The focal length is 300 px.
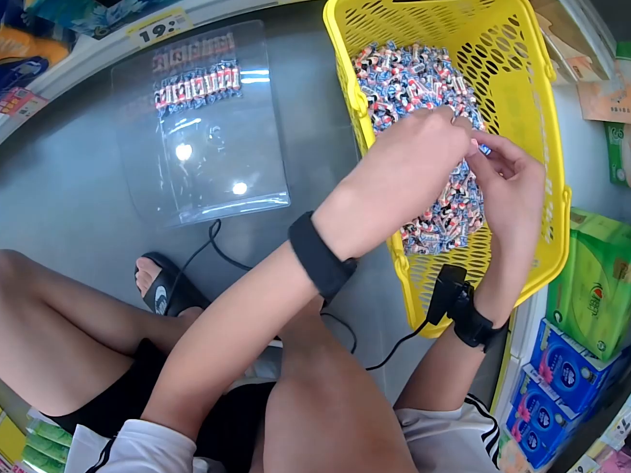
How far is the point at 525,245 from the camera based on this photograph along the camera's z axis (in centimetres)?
21.9

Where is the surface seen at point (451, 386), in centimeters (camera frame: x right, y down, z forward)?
(15.4, 17.4, 28.4)

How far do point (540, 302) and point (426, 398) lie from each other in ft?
1.48

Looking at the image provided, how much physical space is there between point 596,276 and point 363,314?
50.7 cm

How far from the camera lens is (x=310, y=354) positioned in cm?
30.9

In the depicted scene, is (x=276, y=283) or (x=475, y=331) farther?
(x=475, y=331)

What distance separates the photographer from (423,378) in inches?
12.38

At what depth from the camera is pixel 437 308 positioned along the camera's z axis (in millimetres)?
310

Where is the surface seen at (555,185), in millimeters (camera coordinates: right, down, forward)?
(364, -76, 336)

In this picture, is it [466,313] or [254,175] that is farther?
[254,175]

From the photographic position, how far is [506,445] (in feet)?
2.11

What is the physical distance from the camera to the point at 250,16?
0.41 metres

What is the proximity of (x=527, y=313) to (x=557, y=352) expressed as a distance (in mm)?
134

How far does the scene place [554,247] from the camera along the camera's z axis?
1.229 feet

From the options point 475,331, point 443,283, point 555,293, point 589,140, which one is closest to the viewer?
point 475,331

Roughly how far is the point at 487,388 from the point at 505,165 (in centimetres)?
88.5

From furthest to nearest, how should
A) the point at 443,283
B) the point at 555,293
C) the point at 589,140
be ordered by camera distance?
the point at 555,293, the point at 589,140, the point at 443,283

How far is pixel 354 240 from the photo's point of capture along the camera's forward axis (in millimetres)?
214

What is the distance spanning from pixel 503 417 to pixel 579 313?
0.49 meters

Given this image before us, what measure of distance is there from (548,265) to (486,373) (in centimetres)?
59.7

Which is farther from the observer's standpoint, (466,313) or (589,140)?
(589,140)

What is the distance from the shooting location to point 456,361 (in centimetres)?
28.2

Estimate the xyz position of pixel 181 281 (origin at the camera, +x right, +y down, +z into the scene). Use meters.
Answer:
(-0.266, 0.090, 0.540)
